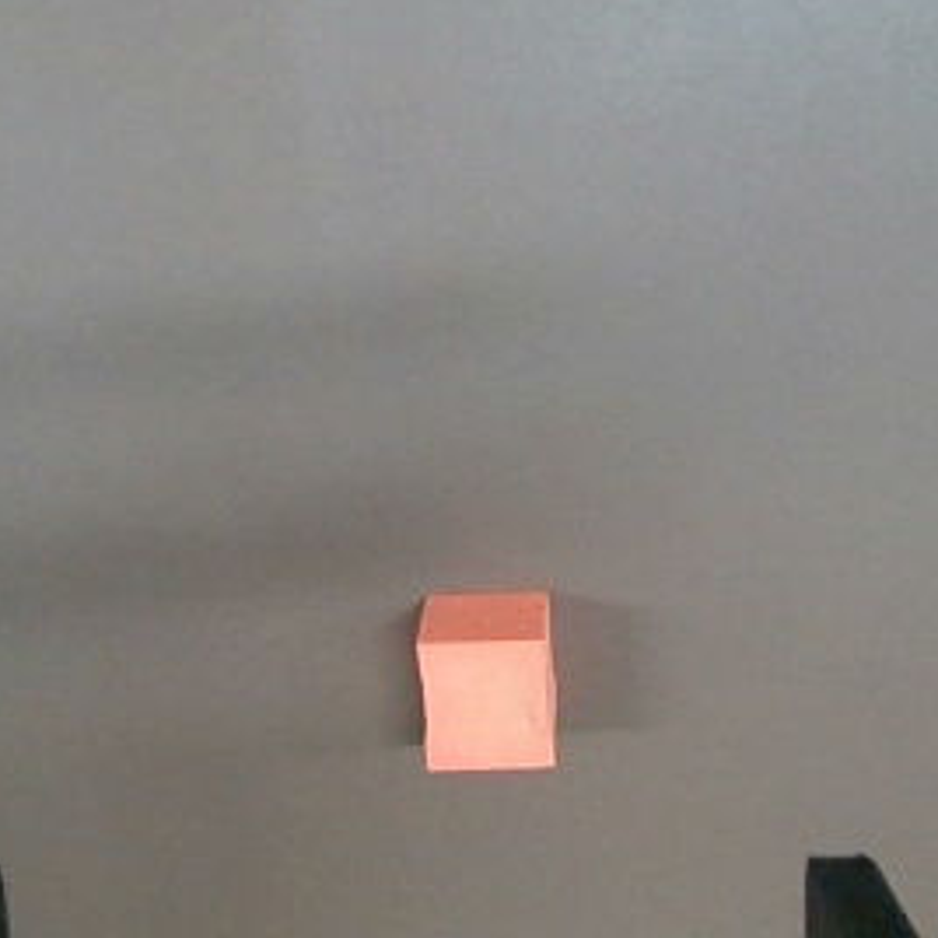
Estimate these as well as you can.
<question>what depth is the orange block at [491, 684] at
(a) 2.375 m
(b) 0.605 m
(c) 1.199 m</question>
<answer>(b)</answer>
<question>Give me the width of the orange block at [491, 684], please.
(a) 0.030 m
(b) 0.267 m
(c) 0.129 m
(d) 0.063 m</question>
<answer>(d)</answer>
